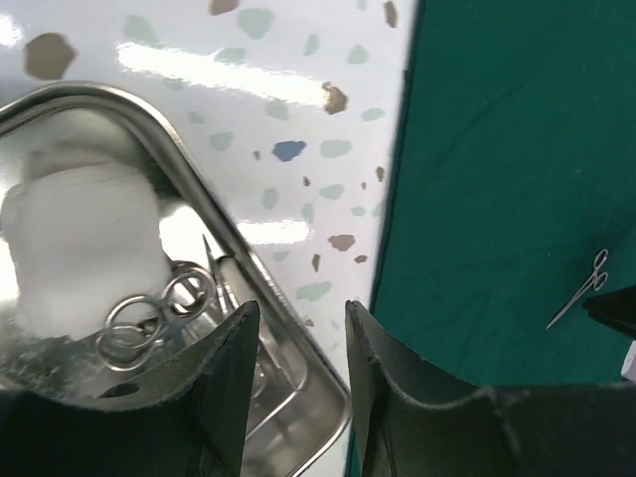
side shift to align with the small metal tray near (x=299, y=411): Left 0.009 meters.
tool tip to the small metal tray along axis: 0.012 meters.
